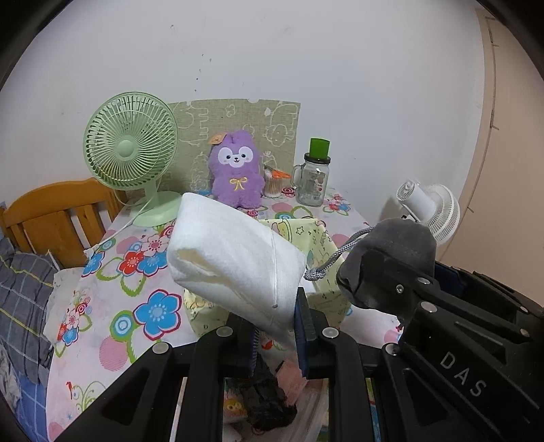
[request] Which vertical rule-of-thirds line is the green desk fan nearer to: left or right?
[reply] left
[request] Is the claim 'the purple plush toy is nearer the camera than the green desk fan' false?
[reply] yes
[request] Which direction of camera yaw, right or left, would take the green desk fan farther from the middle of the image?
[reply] right
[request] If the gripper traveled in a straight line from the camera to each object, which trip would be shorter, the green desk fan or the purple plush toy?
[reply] the green desk fan
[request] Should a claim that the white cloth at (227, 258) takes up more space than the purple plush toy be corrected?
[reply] yes
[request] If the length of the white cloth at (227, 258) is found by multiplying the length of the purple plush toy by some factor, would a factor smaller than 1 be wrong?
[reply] no
